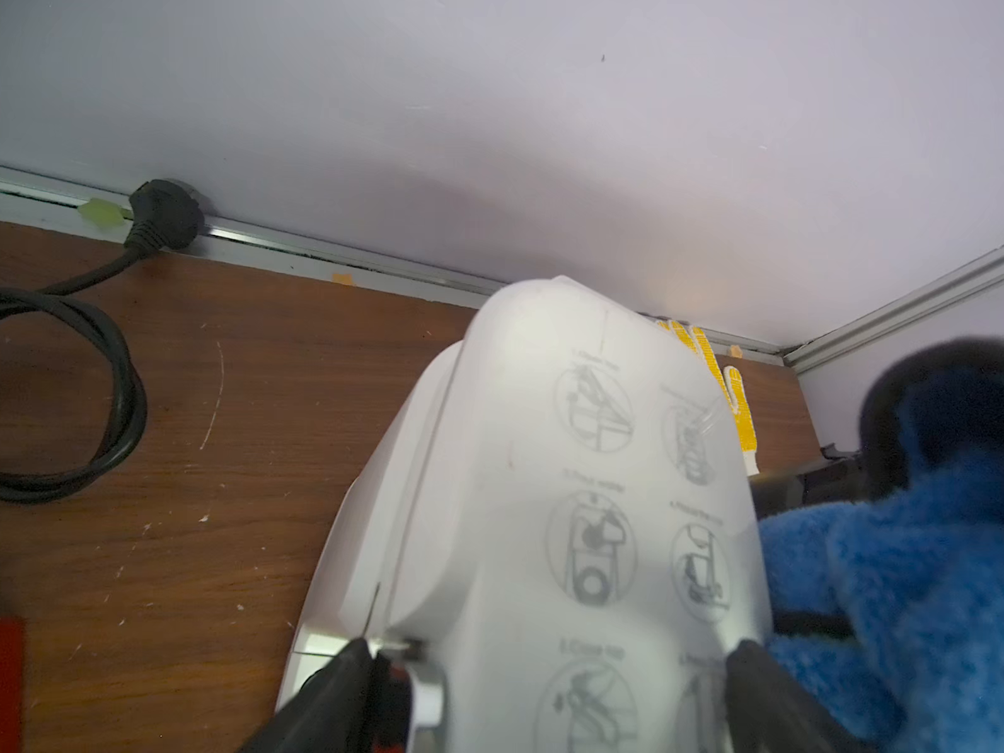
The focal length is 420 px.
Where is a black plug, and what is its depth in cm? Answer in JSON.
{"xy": [169, 218], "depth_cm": 28.7}
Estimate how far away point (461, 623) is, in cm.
7.4
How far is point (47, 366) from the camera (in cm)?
23.8
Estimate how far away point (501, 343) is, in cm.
10.3
